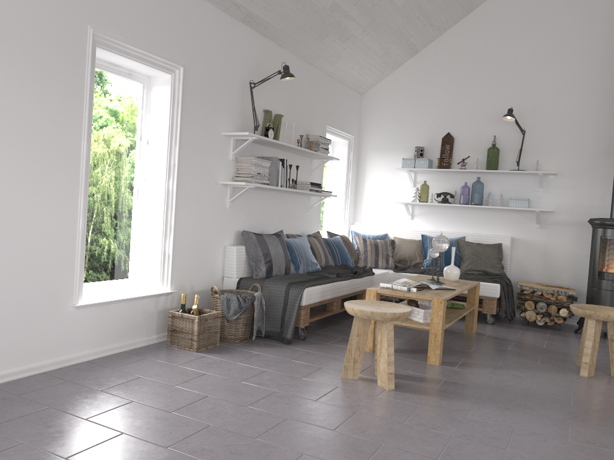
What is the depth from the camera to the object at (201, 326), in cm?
388.6
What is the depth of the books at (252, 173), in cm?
475.0
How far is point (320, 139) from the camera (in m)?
5.750
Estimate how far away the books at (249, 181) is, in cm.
474.9
